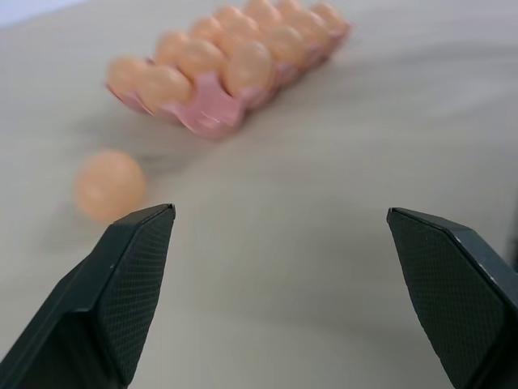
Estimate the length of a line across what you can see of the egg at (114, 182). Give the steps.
Physical size ≈ 4.1 cm
Edge pixels: (76, 202), (141, 169)
Size in the image = √((141 − 76)² + (202 − 169)²) = 73 px
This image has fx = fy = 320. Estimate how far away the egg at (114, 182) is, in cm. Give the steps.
Depth = focal length × physical size ÷ size in the image = 320 × 4.1 ÷ 73 = 18.0 cm
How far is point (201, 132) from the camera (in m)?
0.243
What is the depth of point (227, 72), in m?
0.253
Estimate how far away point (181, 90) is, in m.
0.238
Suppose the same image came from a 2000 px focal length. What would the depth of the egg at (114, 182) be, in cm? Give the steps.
Depth = focal length × physical size ÷ size in the image = 2000 × 4.1 ÷ 73 = 112.3 cm
